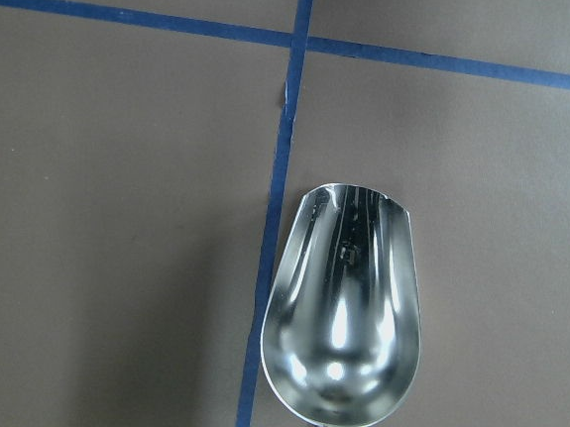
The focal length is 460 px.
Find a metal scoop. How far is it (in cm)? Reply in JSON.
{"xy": [342, 328], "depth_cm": 29.0}
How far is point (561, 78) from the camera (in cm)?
32.0
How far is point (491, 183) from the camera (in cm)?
32.0
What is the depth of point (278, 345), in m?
0.286
